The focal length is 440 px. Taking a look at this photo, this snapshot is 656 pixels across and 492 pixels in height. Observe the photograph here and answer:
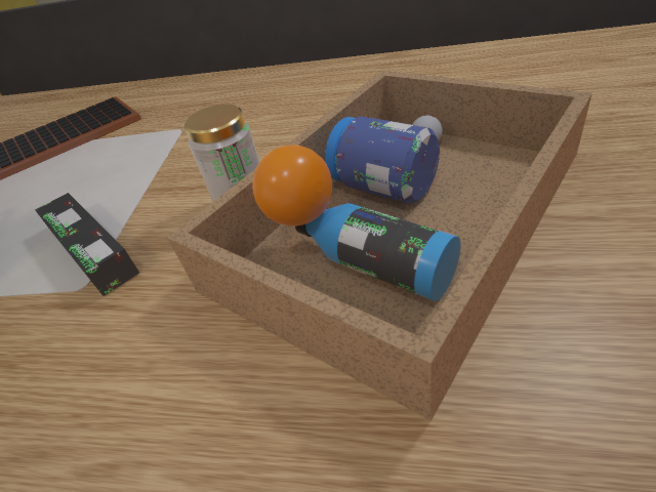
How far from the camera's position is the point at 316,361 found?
1.198 ft

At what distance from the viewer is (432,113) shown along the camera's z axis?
582 millimetres

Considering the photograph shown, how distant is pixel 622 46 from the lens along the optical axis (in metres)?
0.71

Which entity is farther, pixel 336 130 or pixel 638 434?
pixel 336 130

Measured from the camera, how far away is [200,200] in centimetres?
57.3

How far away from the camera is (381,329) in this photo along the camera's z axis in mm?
287

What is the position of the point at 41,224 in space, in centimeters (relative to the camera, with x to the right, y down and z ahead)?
(-38.5, -2.8, 58.9)

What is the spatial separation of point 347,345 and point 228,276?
0.398ft

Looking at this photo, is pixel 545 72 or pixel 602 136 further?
pixel 545 72

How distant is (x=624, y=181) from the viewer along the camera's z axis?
0.47 m

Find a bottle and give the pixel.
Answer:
(387, 248)

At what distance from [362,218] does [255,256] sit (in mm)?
136

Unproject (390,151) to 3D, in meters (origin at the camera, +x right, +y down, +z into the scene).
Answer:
(0.063, -0.097, 0.447)

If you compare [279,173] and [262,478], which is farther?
[279,173]

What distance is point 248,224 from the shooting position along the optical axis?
0.46 m

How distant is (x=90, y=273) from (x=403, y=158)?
0.34 metres

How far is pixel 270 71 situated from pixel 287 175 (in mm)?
589

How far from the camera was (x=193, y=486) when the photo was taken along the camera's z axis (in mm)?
306

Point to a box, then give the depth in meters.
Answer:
(88, 243), 0.474 meters

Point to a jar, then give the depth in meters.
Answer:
[383, 157], 0.450 meters
